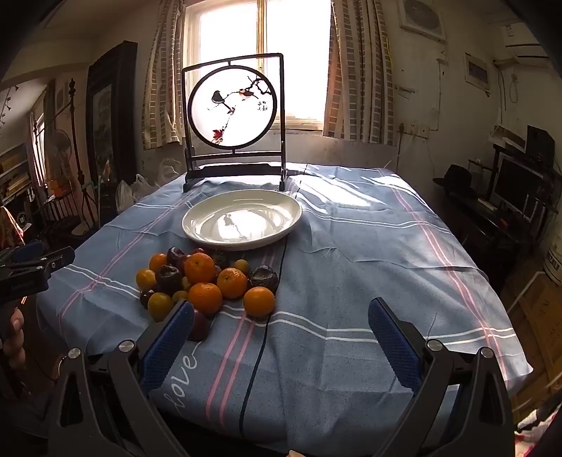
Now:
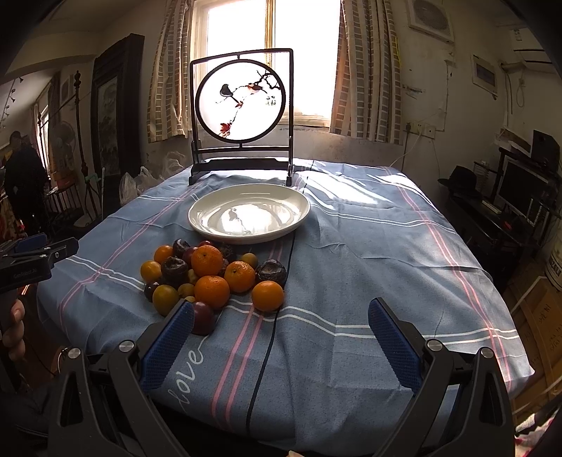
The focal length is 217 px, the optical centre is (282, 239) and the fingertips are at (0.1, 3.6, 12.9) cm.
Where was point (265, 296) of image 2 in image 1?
[256, 302]
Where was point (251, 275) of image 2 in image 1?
[243, 281]
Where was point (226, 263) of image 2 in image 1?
[218, 270]
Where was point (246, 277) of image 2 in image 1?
[238, 284]
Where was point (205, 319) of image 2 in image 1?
[199, 324]
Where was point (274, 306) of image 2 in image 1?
[265, 312]
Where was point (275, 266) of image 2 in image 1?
[267, 272]
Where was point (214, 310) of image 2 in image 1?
[207, 317]
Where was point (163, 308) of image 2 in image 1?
[158, 315]
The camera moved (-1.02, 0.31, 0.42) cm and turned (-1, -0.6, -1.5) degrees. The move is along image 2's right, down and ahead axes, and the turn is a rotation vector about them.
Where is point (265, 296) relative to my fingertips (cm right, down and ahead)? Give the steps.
In image 1: (256, 302)
Lens distortion: small
Corrected for the turn = (256, 302) rotated by (1, 0.6, 1.5) degrees = (257, 297)
Shift in x = 257 − 265 = -8 px, too small to triangulate
Estimated depth ≈ 24.6 cm
Right of the camera ≈ -2.0 cm
Down from the camera ≈ 6.7 cm
Offset = (right, down, depth) − fingertips = (-2.0, 6.7, 24.6) − (0.1, 3.6, 12.9) = (-2.1, 3.1, 11.7) cm
Would the fingertips close on that exact spot? no
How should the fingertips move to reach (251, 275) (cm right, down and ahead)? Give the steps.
In image 1: (243, 281)
Lens distortion: small
Corrected for the turn = (243, 281) rotated by (1, 0.6, 1.5) degrees = (244, 276)
Shift in x = 244 − 251 = -7 px, too small to triangulate
Estimated depth ≈ 28.0 cm
Right of the camera = (x − centre x) × depth / focal length = (251 − 282) × 28.0 / 217 = -4.0 cm
Down from the camera = (y − centre y) × depth / focal length = (275 − 239) × 28.0 / 217 = 4.6 cm
Offset = (right, down, depth) − fingertips = (-4.0, 4.6, 28.0) − (0.1, 3.6, 12.9) = (-4.1, 1.0, 15.1) cm
Would the fingertips close on that exact spot? no
